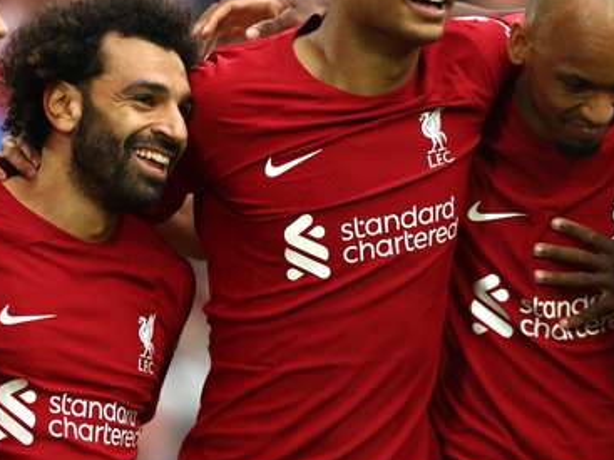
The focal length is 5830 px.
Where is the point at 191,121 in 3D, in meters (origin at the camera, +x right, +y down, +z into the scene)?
(-0.31, -0.29, 15.59)

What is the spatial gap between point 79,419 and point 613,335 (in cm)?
166

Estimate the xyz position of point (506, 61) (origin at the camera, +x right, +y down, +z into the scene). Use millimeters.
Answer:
(547, -464, 16004)

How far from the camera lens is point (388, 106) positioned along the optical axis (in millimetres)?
15605

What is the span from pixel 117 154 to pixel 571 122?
4.04 ft

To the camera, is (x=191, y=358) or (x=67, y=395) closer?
(x=67, y=395)

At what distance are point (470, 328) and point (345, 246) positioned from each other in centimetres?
60

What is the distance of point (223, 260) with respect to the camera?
51.7ft

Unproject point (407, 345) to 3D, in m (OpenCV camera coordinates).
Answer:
(0.27, 0.31, 15.57)

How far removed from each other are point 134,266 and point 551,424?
49.0 inches

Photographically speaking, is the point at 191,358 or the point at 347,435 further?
the point at 191,358

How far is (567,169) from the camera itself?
51.8 feet

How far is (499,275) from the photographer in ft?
51.9

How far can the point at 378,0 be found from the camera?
15405 mm

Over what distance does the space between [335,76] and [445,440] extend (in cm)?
109

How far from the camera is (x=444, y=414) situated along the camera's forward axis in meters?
16.1

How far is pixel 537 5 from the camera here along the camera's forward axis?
1540 cm

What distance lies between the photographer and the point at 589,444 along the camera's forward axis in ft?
51.8

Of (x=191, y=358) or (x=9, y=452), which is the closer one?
(x=9, y=452)

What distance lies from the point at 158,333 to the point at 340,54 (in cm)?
91

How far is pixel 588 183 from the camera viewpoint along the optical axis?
15781 millimetres
